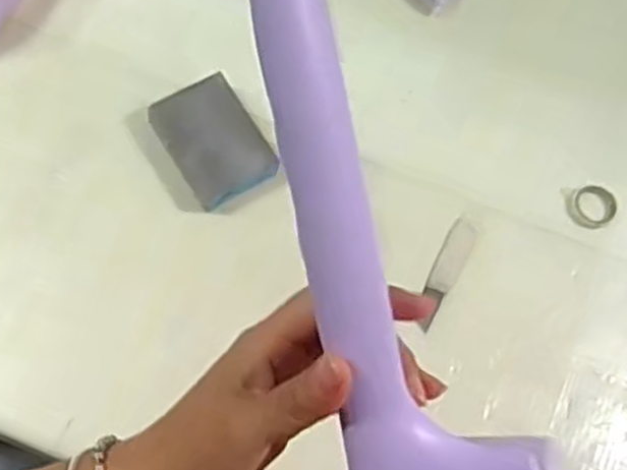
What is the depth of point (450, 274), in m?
0.63
